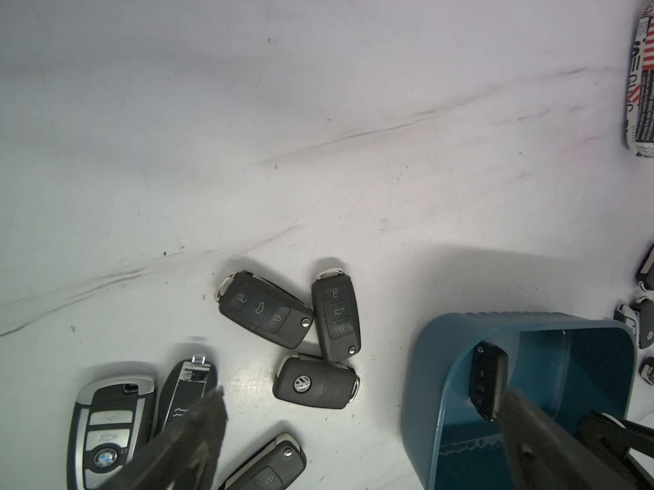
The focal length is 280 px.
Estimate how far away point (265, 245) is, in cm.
20.4
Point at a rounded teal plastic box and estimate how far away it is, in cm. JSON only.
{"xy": [573, 358], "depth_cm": 32.0}
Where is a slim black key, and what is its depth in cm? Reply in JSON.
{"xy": [257, 305], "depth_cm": 19.1}
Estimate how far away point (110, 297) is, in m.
0.173
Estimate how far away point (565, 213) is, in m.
0.315
